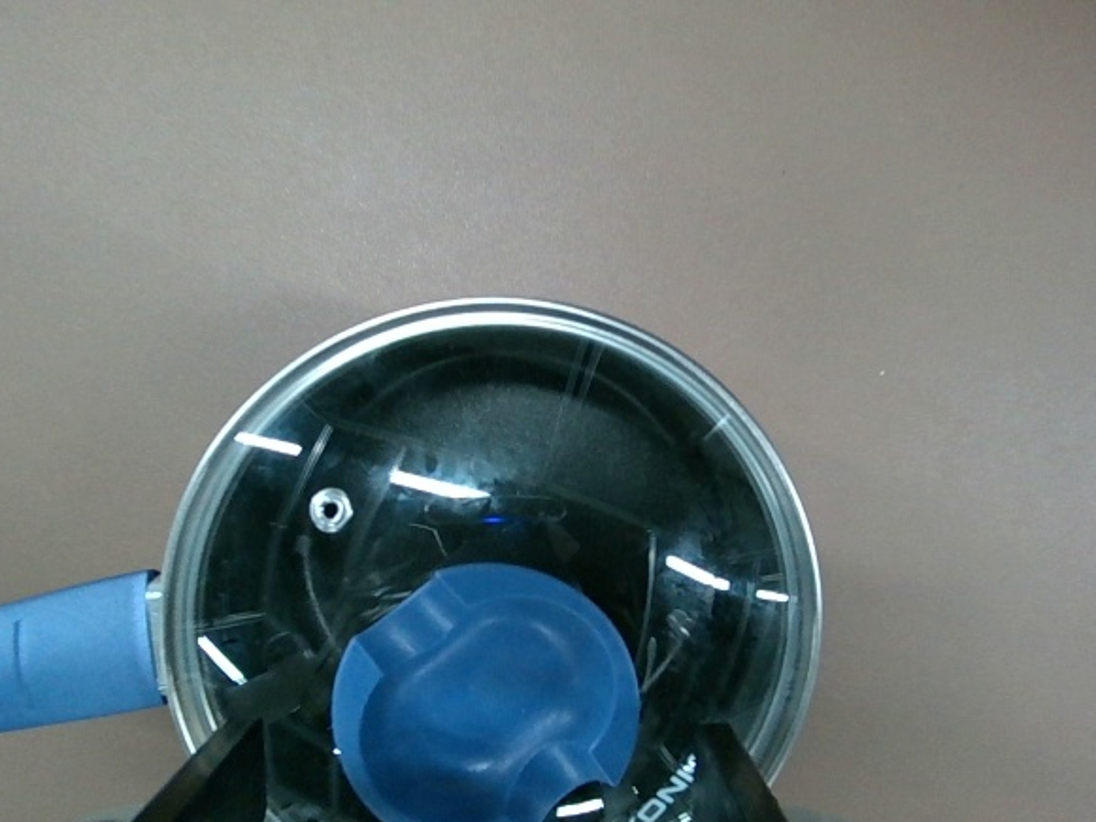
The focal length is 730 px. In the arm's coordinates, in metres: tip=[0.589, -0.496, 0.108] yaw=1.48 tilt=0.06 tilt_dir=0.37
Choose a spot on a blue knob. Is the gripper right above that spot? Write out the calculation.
Blue knob: at (483, 709)
Where the gripper would land: (482, 736)
Error right in the picture: about 0.001 m
Error up in the picture: about 0.015 m
Picture right, in the arm's axes = (cos(yaw), sin(yaw)) = (cos(1.48), sin(1.48)) = (0.091, 0.996)
Picture up, in the arm's axes = (-sin(yaw), cos(yaw)) = (-0.996, 0.091)
Move = error right * picture right + error up * picture up = 0.001 * (0.091, 0.996) + 0.015 * (-0.996, 0.091) = (-0.015, 0.002) m
Goal = tip + move = (0.589, -0.496) + (-0.015, 0.002) = (0.574, -0.494) m
Distance to move = sqrt((-0.015)^2 + 0.002^2) = 0.015 m
Lined up (within 0.02 m)? 0.015 < 0.02, so yes
